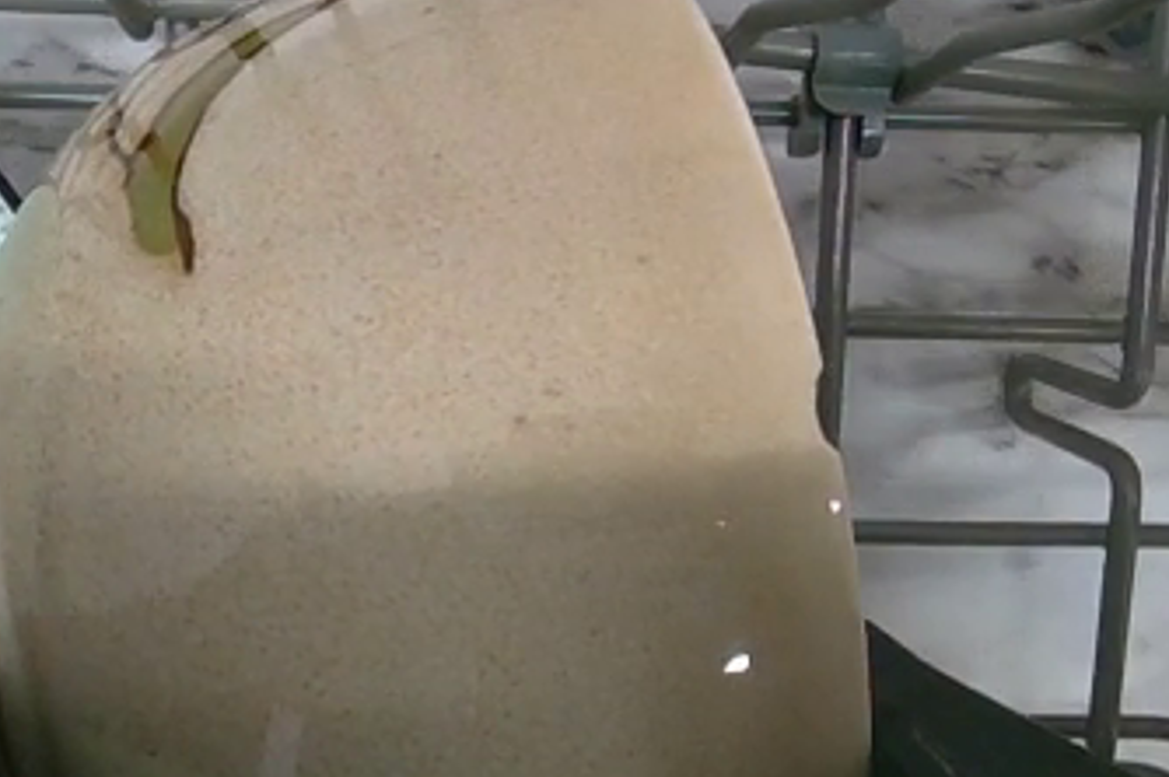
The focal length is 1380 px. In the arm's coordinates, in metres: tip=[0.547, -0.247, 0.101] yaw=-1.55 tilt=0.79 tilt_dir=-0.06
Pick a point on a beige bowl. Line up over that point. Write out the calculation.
Beige bowl: pixel (393, 481)
Going straight down, the gripper lands at: (418, 586)
Error right in the image ~ -0.003 m
Error up in the image ~ 0.018 m
Image right, in the arm's axes = (cos(yaw), sin(yaw)) = (cos(-1.55), sin(-1.55)) = (0.021, -1.000)
Image up, in the arm's axes = (-sin(yaw), cos(yaw)) = (1.000, 0.021)
Move = error right * image right + error up * image up = -0.003 * (0.021, -1.000) + 0.018 * (1.000, 0.021) = (0.018, 0.003) m
Goal = tip + move = (0.547, -0.247) + (0.018, 0.003) = (0.565, -0.244) m
Length of the move = sqrt(0.018**2 + 0.003**2) = 0.018 m
Lined up before moving (within 0.02 m)? 0.018 < 0.02, so yes
